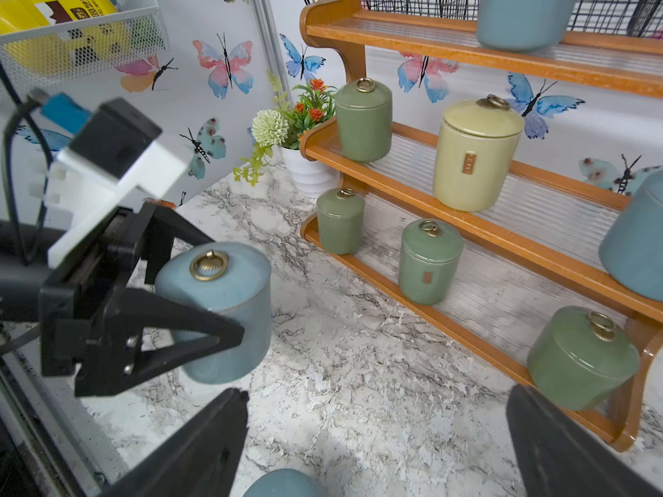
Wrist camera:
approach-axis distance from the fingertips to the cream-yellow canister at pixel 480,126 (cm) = 21.6
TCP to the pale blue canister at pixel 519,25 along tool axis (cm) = 21.5
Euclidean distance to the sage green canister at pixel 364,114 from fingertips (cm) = 31.8
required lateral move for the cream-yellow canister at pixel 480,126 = right
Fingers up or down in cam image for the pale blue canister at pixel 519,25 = up
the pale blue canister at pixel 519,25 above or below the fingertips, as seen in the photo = above
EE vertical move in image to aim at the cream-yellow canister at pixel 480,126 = up
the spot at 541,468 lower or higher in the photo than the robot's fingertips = lower
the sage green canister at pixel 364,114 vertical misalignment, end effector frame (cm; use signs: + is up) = 7.1
